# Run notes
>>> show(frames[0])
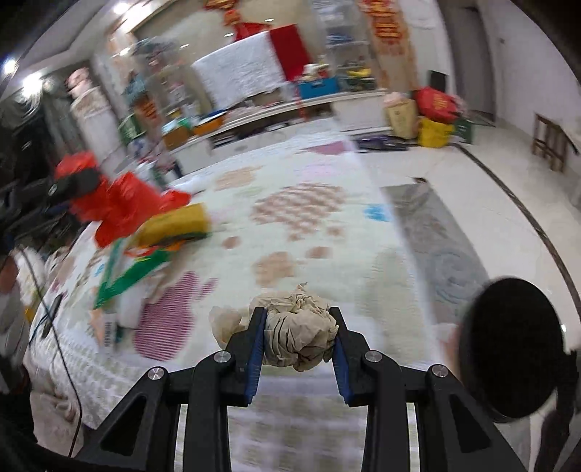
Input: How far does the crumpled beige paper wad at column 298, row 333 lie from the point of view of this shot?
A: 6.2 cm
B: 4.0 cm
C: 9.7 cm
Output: C: 9.7 cm
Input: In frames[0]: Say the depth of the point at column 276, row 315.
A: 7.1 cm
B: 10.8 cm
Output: B: 10.8 cm
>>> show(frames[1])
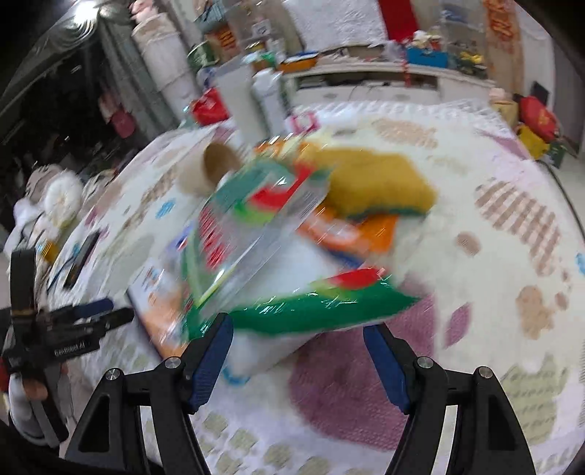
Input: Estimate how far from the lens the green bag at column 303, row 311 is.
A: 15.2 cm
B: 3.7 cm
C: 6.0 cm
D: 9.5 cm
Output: D: 9.5 cm
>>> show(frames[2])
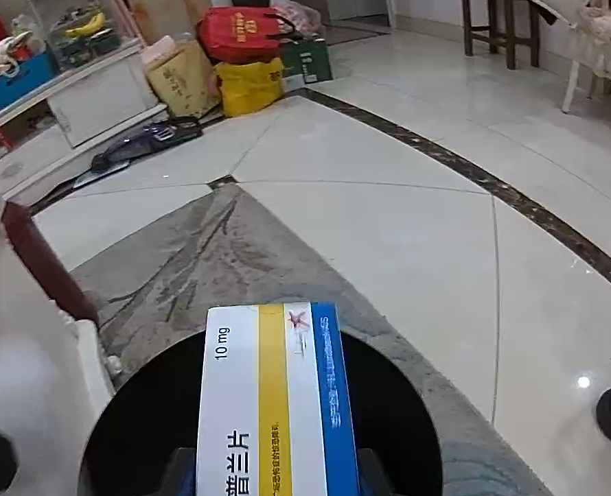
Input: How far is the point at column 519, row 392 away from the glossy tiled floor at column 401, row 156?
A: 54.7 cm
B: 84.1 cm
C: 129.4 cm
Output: B: 84.1 cm
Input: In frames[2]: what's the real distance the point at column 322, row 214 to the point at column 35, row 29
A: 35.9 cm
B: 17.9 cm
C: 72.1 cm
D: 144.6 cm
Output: D: 144.6 cm
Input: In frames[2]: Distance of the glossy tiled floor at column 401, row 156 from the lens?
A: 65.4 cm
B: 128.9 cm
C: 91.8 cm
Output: B: 128.9 cm
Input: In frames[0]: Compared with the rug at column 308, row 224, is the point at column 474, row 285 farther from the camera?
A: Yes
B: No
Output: A: Yes
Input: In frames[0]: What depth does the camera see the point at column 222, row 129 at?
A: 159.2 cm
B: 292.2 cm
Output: A: 159.2 cm
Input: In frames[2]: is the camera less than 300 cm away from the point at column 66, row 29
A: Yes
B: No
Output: A: Yes
